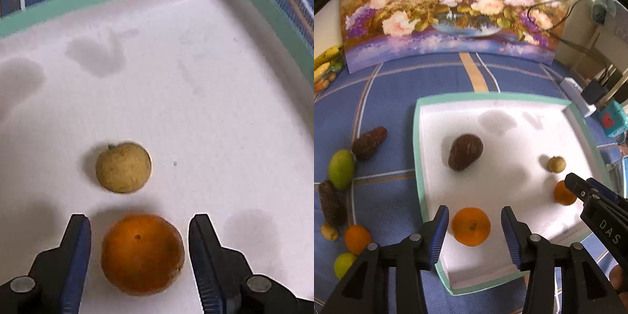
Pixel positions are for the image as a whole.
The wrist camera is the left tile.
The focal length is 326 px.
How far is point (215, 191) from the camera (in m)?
0.158
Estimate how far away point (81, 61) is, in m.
0.204
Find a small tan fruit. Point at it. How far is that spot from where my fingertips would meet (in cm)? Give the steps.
Where the fingertips would meet: pixel (139, 229), depth: about 12.9 cm
Small tan fruit: pixel (123, 167), depth: about 14.5 cm
Forward = object depth - fingertip depth = 14.5 - 12.9 = 1.6 cm
Right of the fingertips: about -0.7 cm
Down from the fingertips: about -2.4 cm
Straight-line distance = sqrt(forward^2 + right^2 + down^2) = sqrt(1.6^2 + (-0.7)^2 + (-2.4)^2) = 3.0 cm
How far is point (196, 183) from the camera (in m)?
0.161
